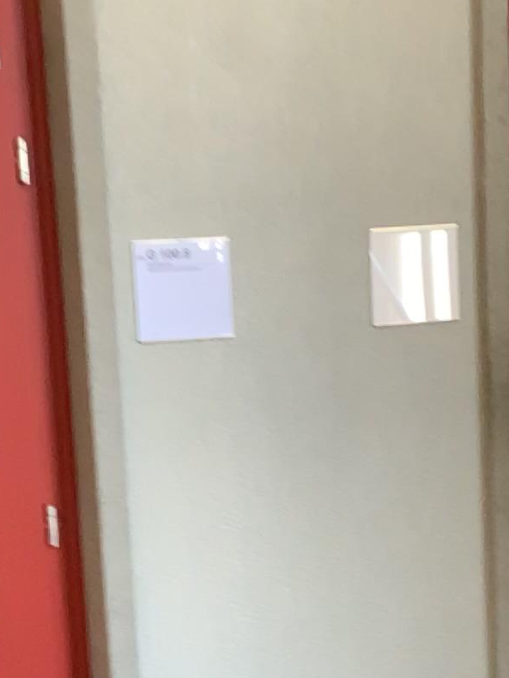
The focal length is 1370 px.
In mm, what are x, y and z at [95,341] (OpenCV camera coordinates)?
(-335, 5, 2903)

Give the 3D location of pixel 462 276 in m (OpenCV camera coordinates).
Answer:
(0.47, -0.14, 3.16)

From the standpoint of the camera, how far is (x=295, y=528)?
3.06 meters

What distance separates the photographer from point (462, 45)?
3135mm

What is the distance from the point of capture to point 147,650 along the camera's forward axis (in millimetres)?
2970

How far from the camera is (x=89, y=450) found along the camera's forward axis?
292cm

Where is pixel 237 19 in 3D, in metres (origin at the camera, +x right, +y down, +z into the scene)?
(-0.04, -0.67, 2.98)

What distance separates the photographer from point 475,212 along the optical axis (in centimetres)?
317

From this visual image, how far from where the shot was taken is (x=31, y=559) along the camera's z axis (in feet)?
9.70

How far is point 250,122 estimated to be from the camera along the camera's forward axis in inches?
118

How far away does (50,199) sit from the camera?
9.54 ft

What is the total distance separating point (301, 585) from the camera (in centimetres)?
307
